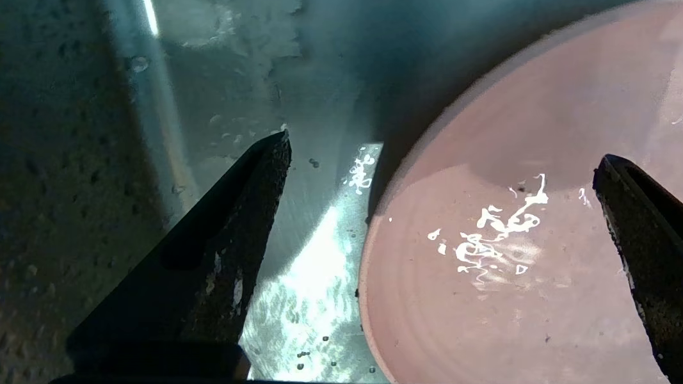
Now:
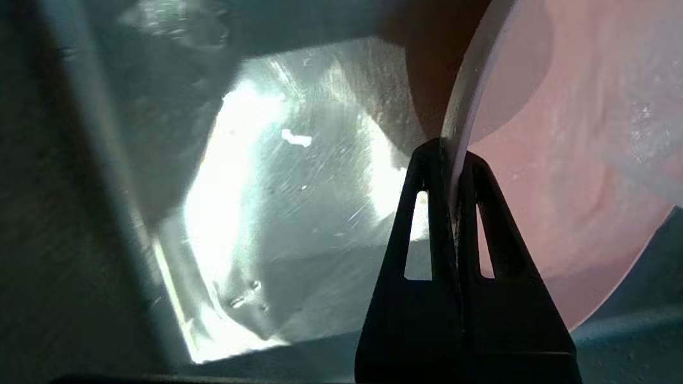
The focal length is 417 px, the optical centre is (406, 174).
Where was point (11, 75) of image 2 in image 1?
[72, 84]
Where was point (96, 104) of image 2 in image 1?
[169, 119]
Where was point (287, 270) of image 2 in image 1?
hidden
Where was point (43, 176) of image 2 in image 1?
[100, 204]
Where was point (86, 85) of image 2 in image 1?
[158, 97]
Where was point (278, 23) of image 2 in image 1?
[385, 26]
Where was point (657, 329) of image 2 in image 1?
out of view
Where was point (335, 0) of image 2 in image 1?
out of view
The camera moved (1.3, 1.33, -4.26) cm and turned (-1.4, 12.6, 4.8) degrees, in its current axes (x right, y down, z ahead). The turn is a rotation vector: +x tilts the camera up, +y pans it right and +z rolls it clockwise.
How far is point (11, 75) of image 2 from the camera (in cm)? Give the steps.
In image 1: (72, 84)
Lens distortion: small
With the camera's turn undone = (72, 84) rotated by (1.4, -12.6, -4.8) degrees = (-127, 89)
Parallax in x = -127 - 11 = -138 px
Pixels from centre = -127 - 406 = -533 px
Depth = (focal length * move right - pixels from centre * move ahead) / parallax = (417 * 1.3 - (-533) * (-4.26)) / (-138) = (542.1 - 2270.58) / (-138) = -1728.48 / (-138) = 12.5 cm
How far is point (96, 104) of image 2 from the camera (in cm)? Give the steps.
In image 1: (169, 119)
Lens distortion: small
With the camera's turn undone = (169, 119) rotated by (1.4, -12.6, -4.8) degrees = (21, 126)
Parallax in x = 21 - 96 = -75 px
Pixels from centre = 21 - 406 = -385 px
Depth = (focal length * move right - pixels from centre * move ahead) / parallax = (417 * 1.3 - (-385) * (-4.26)) / (-75) = (542.1 - 1640.1) / (-75) = -1098 / (-75) = 14.6 cm
